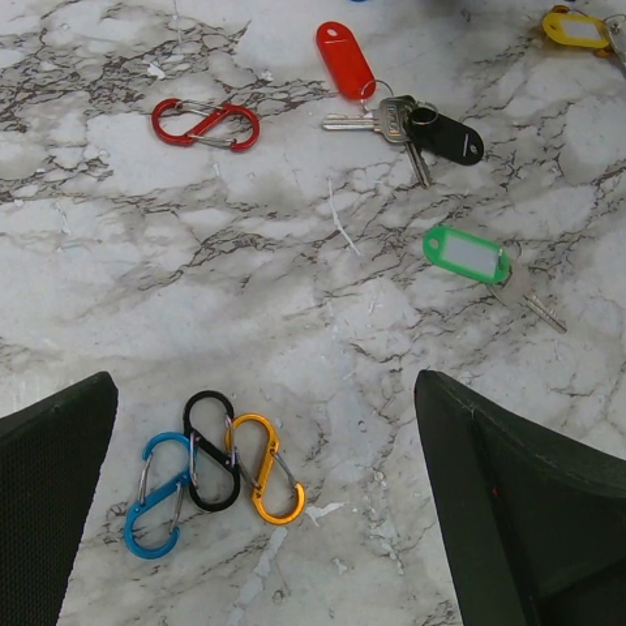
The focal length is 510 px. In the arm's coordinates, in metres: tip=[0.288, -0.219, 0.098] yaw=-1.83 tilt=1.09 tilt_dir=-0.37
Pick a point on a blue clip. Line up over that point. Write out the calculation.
Blue clip: pixel (145, 502)
Spot straight below the gripper: (232, 398)
Error right in the image: about -0.035 m
Error up in the image: about -0.043 m
Image right, in the arm's axes = (cos(yaw), sin(yaw)) = (cos(-1.83), sin(-1.83)) = (-0.256, -0.967)
Image up, in the arm's axes = (-sin(yaw), cos(yaw)) = (0.967, -0.256)
Move = error right * image right + error up * image up = -0.035 * (-0.256, -0.967) + (-0.043) * (0.967, -0.256) = (-0.033, 0.045) m
New position = tip + move = (0.288, -0.219) + (-0.033, 0.045) = (0.255, -0.174) m
Distance to move = sqrt((-0.033)^2 + 0.045^2) = 0.056 m
Lined up to begin with (within 0.02 m)? 0.056 >= 0.02, so no
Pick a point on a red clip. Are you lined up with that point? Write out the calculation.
Red clip: pixel (214, 114)
Spot straight below the gripper: (232, 398)
Error right in the image: about -0.012 m
Error up in the image: about 0.134 m
Image right, in the arm's axes = (cos(yaw), sin(yaw)) = (cos(-1.83), sin(-1.83)) = (-0.256, -0.967)
Image up, in the arm's axes = (-sin(yaw), cos(yaw)) = (0.967, -0.256)
Move = error right * image right + error up * image up = -0.012 * (-0.256, -0.967) + 0.134 * (0.967, -0.256) = (0.133, -0.023) m
New position = tip + move = (0.288, -0.219) + (0.133, -0.023) = (0.421, -0.242) m
Distance to move = sqrt(0.133^2 + (-0.023)^2) = 0.135 m
Lined up (within 0.02 m)? 0.135 >= 0.02, so no
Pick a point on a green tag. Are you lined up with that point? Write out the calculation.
Green tag: pixel (455, 251)
Spot straight below the gripper: (232, 398)
Error right in the image: about 0.115 m
Error up in the image: about 0.077 m
Image right, in the arm's axes = (cos(yaw), sin(yaw)) = (cos(-1.83), sin(-1.83)) = (-0.256, -0.967)
Image up, in the arm's axes = (-sin(yaw), cos(yaw)) = (0.967, -0.256)
Move = error right * image right + error up * image up = 0.115 * (-0.256, -0.967) + 0.077 * (0.967, -0.256) = (0.045, -0.131) m
New position = tip + move = (0.288, -0.219) + (0.045, -0.131) = (0.333, -0.350) m
Distance to move = sqrt(0.045^2 + (-0.131)^2) = 0.139 m
Lined up (within 0.02 m)? 0.139 >= 0.02, so no
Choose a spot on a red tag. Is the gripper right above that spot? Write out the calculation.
Red tag: pixel (347, 65)
Spot straight below the gripper: (232, 398)
Error right in the image: about 0.056 m
Error up in the image: about 0.173 m
Image right, in the arm's axes = (cos(yaw), sin(yaw)) = (cos(-1.83), sin(-1.83)) = (-0.256, -0.967)
Image up, in the arm's axes = (-sin(yaw), cos(yaw)) = (0.967, -0.256)
Move = error right * image right + error up * image up = 0.056 * (-0.256, -0.967) + 0.173 * (0.967, -0.256) = (0.153, -0.098) m
New position = tip + move = (0.288, -0.219) + (0.153, -0.098) = (0.441, -0.317) m
Distance to move = sqrt(0.153^2 + (-0.098)^2) = 0.182 m
Lined up (within 0.02 m)? 0.182 >= 0.02, so no
